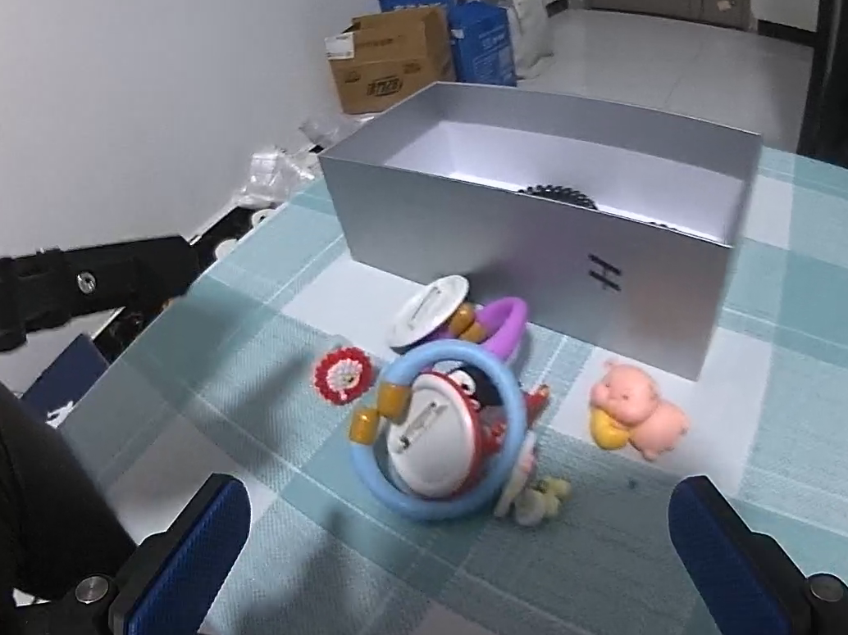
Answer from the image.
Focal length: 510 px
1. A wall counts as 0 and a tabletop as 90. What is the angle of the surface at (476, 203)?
1 deg
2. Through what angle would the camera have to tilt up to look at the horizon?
43 deg
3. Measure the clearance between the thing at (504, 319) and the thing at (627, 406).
2.7 centimeters
